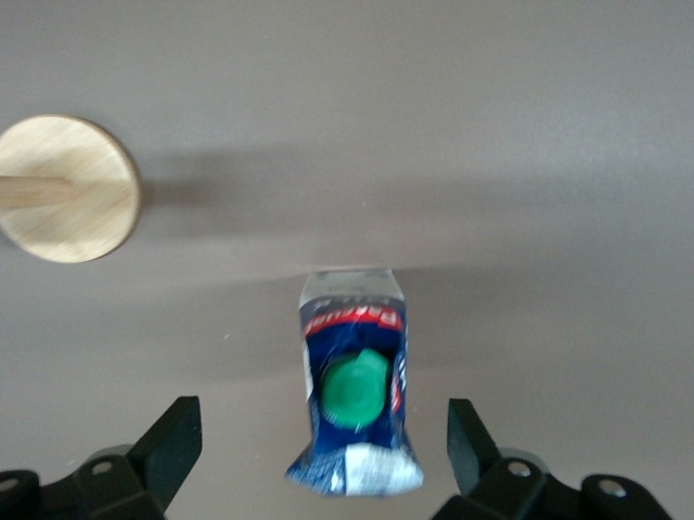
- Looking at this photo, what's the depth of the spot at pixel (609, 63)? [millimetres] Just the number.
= 355
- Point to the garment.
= Not in view.
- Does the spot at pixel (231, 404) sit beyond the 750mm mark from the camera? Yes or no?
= No.
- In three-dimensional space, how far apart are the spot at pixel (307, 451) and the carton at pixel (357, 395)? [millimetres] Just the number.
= 41
